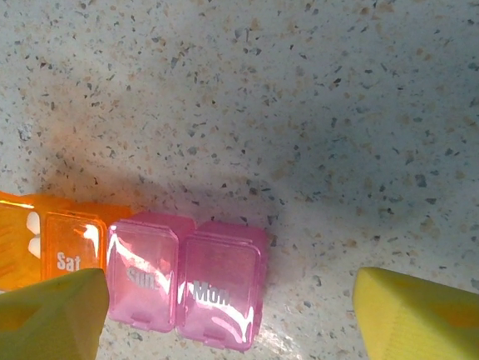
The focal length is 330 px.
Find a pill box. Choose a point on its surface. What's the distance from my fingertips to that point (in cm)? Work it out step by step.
Where the fingertips would meet: at (229, 284), depth ~ 9.3 cm
Pill box: at (145, 242), depth ~ 11.5 cm
Forward = object depth - fingertip depth = 11.5 - 9.3 = 2.2 cm
Right of the fingertips ~ -3.0 cm
Down from the fingertips ~ -0.7 cm
Straight-line distance = sqrt(forward**2 + right**2 + down**2) = sqrt(2.2**2 + (-3.0)**2 + (-0.7)**2) = 3.8 cm
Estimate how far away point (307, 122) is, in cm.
11.9
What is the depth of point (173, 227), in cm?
11.7
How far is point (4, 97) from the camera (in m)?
0.152
